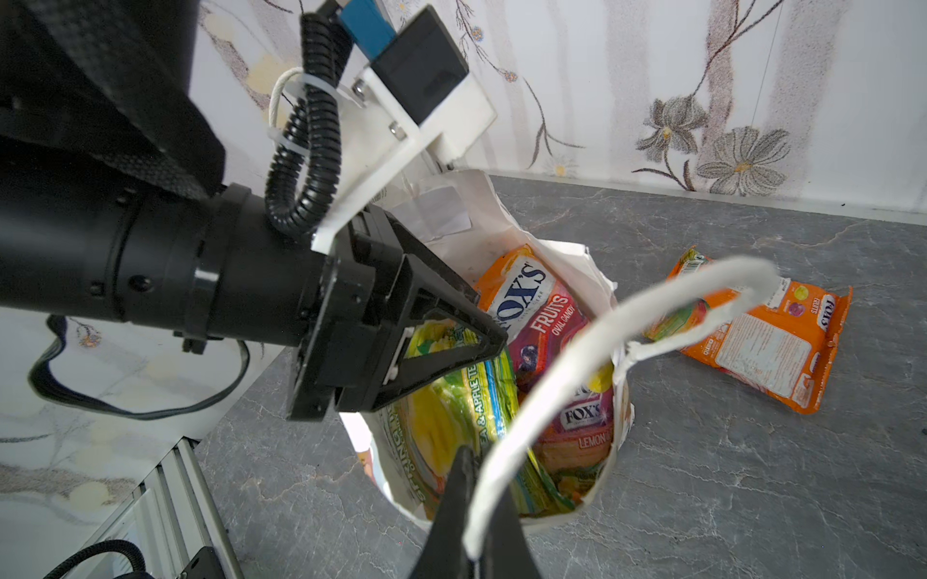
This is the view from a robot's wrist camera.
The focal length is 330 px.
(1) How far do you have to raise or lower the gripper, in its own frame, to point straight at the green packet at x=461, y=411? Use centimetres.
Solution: down by 6.4 centimetres
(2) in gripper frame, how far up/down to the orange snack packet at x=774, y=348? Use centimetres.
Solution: down by 11.3 centimetres
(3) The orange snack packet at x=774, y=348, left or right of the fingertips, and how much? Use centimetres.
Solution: right by 29.2 centimetres
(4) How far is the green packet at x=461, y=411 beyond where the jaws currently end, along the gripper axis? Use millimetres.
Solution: roughly 77 millimetres
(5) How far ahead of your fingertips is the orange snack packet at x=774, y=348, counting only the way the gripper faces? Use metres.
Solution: roughly 0.190 metres
